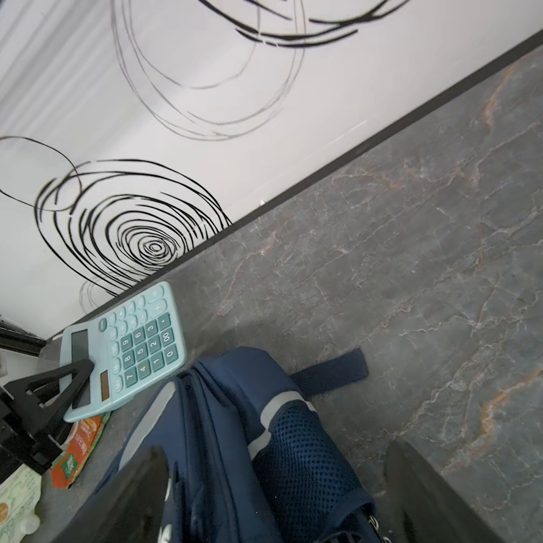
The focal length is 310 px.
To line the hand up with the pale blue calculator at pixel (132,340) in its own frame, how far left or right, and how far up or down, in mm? left 169 mm / down 148 mm
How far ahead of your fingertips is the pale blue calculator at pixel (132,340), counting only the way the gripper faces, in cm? 25.0 cm
